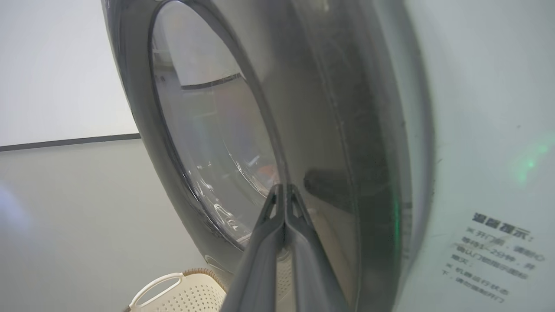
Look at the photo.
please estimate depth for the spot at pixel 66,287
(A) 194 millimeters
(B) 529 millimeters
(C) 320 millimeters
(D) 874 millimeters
B
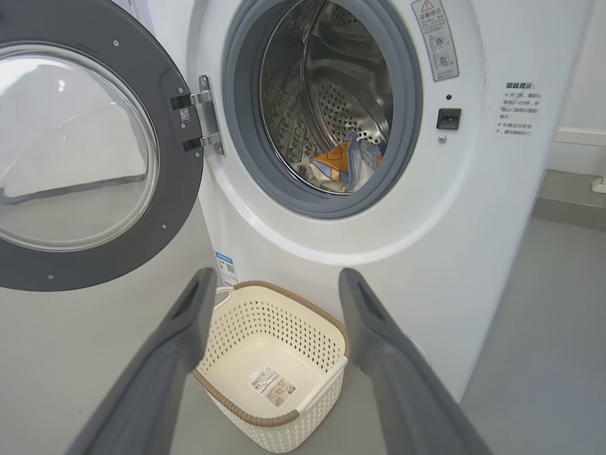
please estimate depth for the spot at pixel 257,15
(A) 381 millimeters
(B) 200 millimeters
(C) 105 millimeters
A
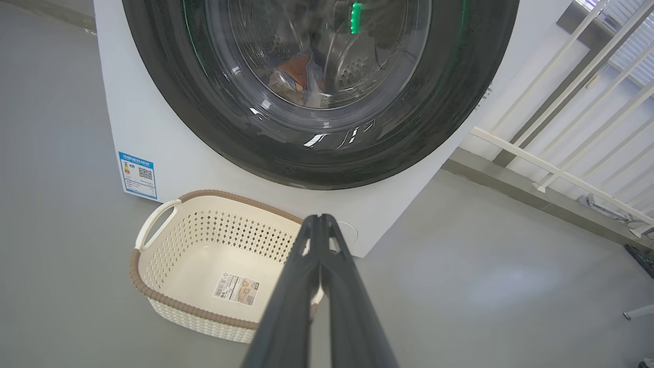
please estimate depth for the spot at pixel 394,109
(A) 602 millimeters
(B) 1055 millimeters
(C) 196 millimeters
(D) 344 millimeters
D
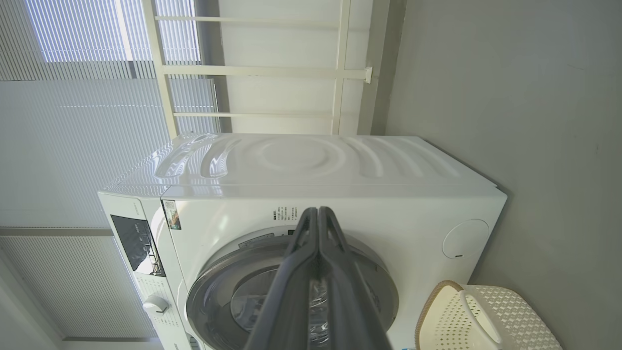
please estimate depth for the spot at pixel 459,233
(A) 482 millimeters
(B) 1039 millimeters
A
